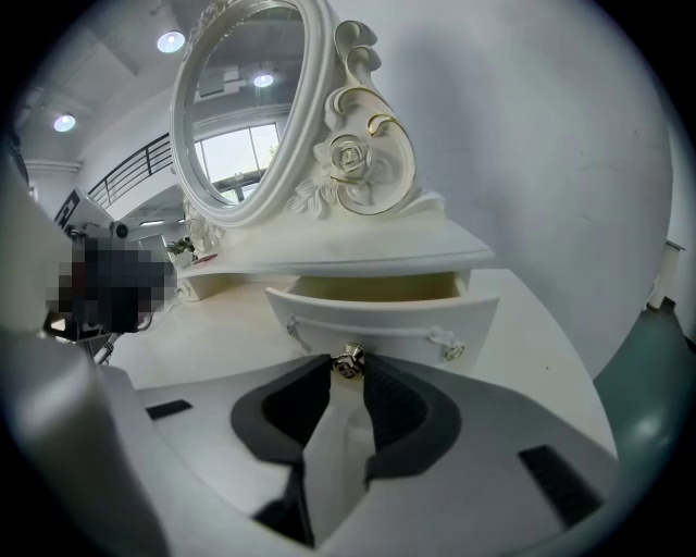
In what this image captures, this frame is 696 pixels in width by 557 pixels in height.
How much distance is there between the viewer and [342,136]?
6.93 inches

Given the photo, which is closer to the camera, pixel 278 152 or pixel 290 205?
pixel 278 152

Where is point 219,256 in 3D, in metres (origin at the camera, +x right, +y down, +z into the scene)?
(-0.352, -0.057, 0.382)

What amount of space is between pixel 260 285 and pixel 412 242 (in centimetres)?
33.5

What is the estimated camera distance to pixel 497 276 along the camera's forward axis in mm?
207

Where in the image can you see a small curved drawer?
(381, 314)

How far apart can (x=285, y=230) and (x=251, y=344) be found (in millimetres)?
203

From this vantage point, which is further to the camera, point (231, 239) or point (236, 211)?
point (231, 239)

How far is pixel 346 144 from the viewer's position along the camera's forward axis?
17.6 cm

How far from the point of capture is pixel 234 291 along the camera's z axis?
35.8cm

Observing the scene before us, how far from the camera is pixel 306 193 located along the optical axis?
0.795 feet

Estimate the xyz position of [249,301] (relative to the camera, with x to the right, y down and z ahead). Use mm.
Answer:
(-194, 49, 296)

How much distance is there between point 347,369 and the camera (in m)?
0.098

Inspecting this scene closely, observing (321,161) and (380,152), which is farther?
(321,161)

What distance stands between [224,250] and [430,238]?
48.8cm

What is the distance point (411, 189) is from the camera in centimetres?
18.8

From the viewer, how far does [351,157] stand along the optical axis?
17.8cm

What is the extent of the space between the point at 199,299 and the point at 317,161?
0.442 metres
